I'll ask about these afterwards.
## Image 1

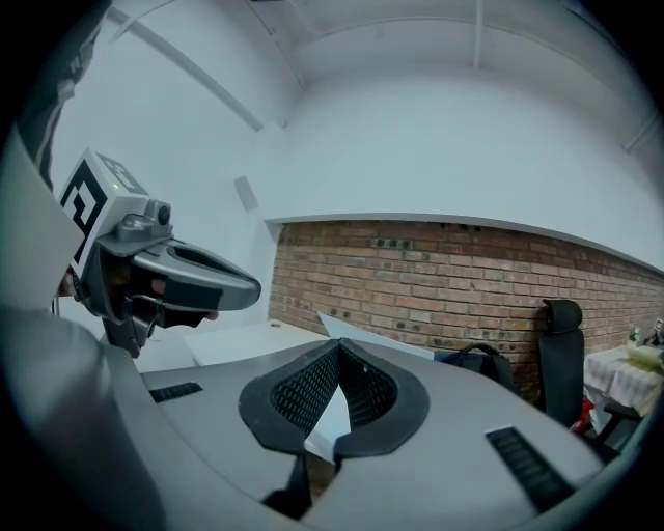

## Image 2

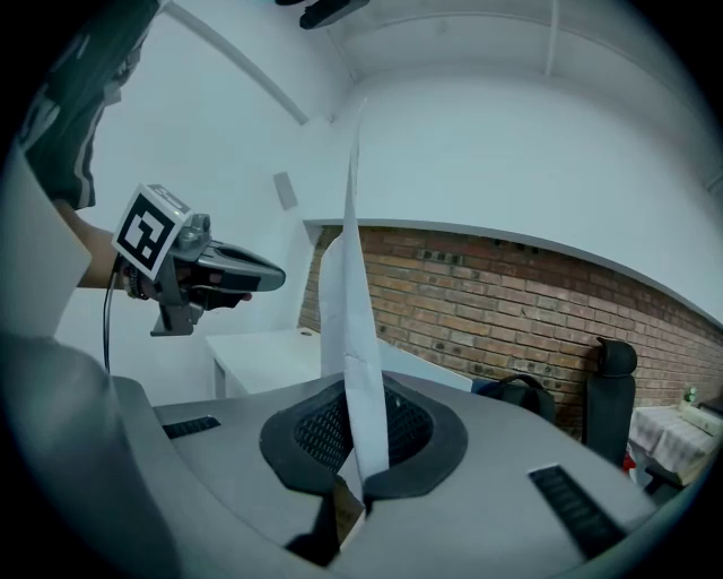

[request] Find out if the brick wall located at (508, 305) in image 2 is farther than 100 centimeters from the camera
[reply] no
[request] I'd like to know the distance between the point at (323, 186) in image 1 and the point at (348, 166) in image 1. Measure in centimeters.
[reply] 17.4
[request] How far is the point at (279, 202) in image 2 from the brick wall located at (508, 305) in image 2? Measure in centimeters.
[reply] 126.7
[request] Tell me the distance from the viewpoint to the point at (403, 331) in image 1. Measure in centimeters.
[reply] 69.0
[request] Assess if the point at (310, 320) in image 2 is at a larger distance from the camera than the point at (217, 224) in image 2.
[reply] yes
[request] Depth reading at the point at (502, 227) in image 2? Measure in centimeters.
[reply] 52.7
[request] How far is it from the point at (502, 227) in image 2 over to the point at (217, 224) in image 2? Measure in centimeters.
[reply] 122.3
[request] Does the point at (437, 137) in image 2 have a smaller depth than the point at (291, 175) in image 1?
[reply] yes
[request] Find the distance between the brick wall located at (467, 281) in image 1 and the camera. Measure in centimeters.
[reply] 60.5
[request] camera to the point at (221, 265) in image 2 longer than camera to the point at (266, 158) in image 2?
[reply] no
